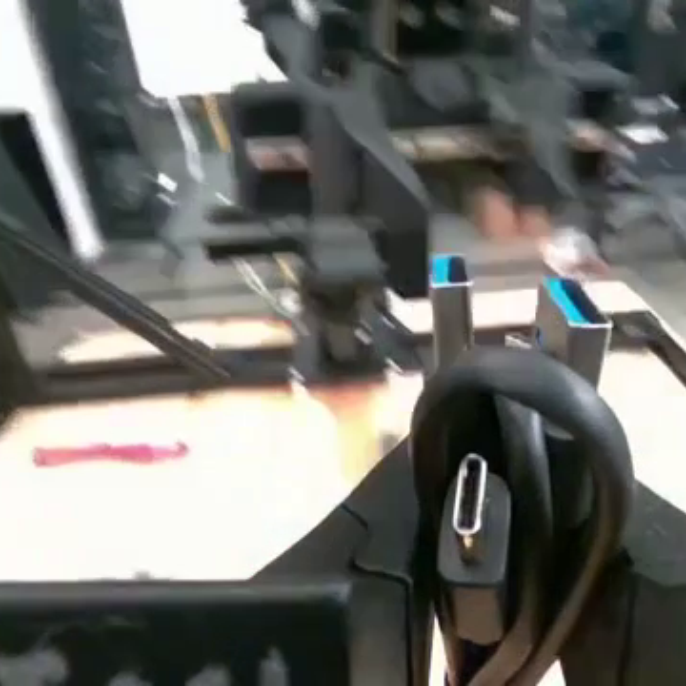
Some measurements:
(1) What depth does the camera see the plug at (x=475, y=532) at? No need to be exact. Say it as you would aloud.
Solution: Seventy-three millimetres
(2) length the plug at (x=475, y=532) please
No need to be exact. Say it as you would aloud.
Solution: Twenty-three millimetres
